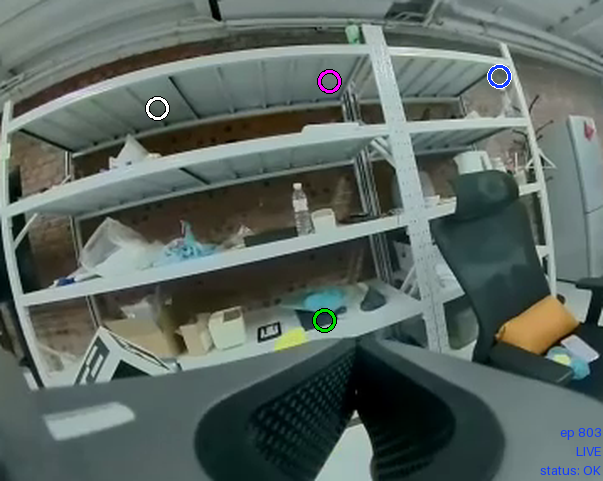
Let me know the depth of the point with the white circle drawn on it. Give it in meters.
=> 1.27 m
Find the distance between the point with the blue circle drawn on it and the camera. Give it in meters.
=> 1.71 m
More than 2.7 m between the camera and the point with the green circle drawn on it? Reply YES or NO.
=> NO
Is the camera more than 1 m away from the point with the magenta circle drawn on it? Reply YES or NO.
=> YES
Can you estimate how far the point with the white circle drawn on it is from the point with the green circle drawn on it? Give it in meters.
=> 1.42 m
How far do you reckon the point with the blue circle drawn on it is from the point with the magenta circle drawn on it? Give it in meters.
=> 1.94 m
